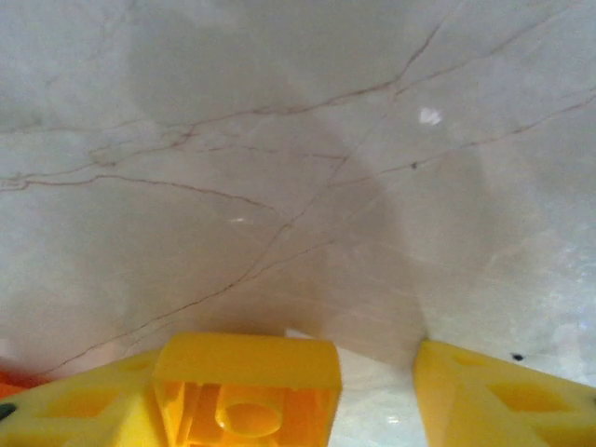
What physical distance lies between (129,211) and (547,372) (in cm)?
10.6

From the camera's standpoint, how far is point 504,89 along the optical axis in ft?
0.180

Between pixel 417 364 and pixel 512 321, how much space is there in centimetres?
2.4

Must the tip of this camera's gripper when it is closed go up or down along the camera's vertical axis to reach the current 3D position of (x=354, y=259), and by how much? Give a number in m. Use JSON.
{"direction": "up", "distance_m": 0.028}

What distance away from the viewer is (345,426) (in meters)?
0.108

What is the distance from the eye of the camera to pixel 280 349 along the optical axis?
7.1cm

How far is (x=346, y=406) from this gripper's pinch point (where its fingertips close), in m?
0.023

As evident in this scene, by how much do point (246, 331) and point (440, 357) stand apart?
44 mm

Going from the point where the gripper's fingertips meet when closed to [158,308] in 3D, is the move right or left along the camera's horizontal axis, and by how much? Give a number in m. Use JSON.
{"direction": "left", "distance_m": 0.032}

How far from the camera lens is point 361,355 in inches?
3.53

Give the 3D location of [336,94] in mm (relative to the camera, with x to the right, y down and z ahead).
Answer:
(7, -20, 56)

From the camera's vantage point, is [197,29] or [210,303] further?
[210,303]

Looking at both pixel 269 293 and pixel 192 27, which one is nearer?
pixel 192 27

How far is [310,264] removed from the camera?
7.4 cm

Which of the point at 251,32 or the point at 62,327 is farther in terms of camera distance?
the point at 62,327

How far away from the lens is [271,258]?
7.3 centimetres

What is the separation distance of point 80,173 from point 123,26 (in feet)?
0.087

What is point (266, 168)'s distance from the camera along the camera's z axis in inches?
2.47

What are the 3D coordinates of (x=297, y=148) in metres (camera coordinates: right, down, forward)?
(0.001, -0.013, 0.061)

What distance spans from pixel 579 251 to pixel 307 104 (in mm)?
61

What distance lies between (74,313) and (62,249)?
0.019m

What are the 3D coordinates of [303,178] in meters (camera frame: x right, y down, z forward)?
(0.002, -0.008, 0.064)

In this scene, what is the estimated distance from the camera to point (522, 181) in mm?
63

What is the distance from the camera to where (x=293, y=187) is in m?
0.065

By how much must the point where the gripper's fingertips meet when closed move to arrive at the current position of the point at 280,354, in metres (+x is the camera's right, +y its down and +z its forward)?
(-0.004, -0.010, -0.023)
